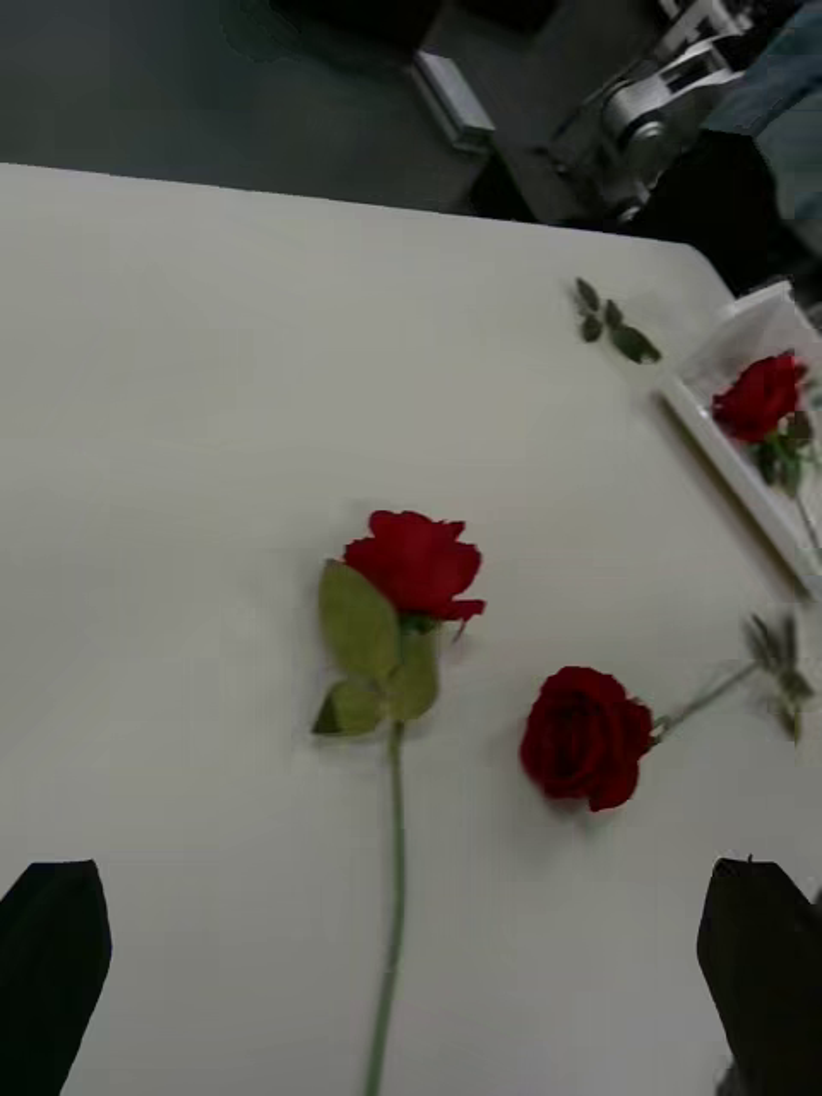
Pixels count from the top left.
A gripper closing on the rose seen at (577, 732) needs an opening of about 7.1 centimetres.
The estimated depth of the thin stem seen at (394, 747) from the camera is 39.7 centimetres.
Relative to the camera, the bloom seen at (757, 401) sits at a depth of 77.3 centimetres.
